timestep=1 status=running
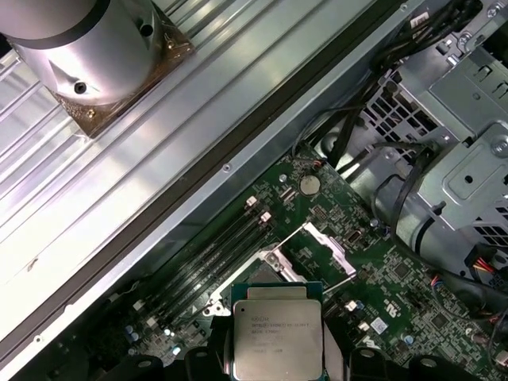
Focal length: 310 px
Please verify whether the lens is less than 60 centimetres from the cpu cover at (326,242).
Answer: Yes
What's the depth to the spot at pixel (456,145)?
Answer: Around 23.6 centimetres
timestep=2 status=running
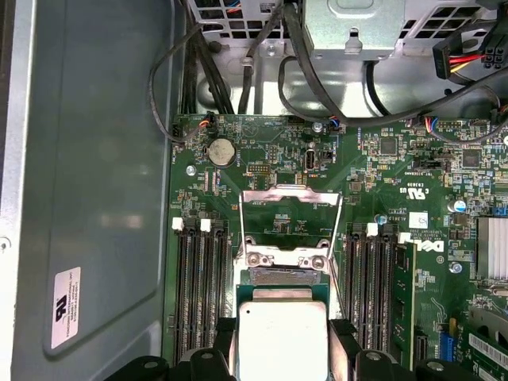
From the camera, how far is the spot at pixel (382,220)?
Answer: Around 21.9 centimetres
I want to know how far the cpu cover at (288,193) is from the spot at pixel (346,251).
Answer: Around 7.5 centimetres
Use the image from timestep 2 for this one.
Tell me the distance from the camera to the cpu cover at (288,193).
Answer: Around 18.6 centimetres
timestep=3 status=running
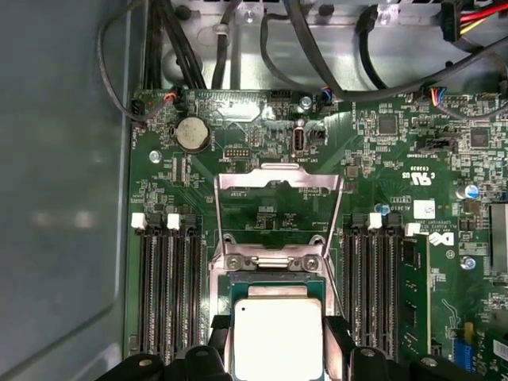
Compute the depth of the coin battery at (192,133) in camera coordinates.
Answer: Around 19.3 centimetres
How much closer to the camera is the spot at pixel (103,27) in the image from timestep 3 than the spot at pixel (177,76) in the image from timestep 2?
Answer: 8.5 centimetres
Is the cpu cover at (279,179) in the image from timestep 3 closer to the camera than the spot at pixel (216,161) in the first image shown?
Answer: Yes
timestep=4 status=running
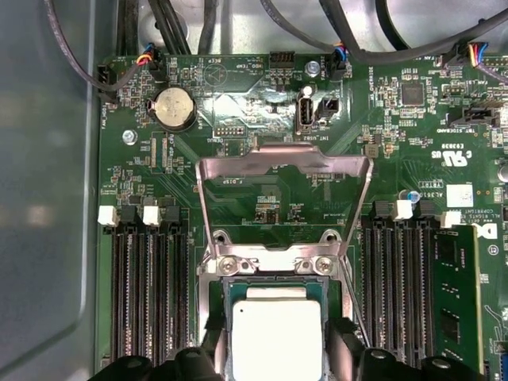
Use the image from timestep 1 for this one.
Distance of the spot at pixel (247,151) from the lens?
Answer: Around 17.4 centimetres
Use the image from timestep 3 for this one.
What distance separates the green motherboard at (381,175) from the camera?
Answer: Around 19.6 centimetres
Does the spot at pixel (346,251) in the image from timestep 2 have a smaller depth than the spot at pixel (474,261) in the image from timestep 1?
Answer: Yes
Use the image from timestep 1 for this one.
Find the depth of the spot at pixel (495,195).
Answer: Around 23.1 centimetres
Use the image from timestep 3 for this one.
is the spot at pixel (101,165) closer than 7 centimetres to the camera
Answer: No
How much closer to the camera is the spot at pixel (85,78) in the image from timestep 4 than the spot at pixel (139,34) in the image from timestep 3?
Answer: 6.9 centimetres
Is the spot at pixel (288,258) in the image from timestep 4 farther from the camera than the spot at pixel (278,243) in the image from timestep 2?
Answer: No
